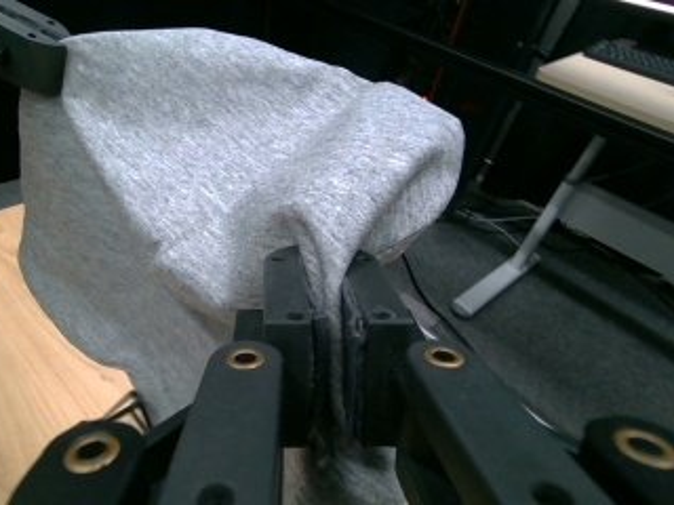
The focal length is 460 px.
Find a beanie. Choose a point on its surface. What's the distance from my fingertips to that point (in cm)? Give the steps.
Where the fingertips would meet: pixel (315, 287), depth ~ 11.2 cm
Beanie: pixel (203, 158), depth ~ 17.2 cm
Forward = object depth - fingertip depth = 17.2 - 11.2 = 6.0 cm
Right of the fingertips ~ -3.7 cm
Down from the fingertips ~ -4.4 cm
Distance = sqrt(forward**2 + right**2 + down**2) = sqrt(6.0**2 + (-3.7)**2 + (-4.4)**2) = 8.3 cm
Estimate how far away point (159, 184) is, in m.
0.170
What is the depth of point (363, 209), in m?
0.105
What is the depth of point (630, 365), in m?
1.371
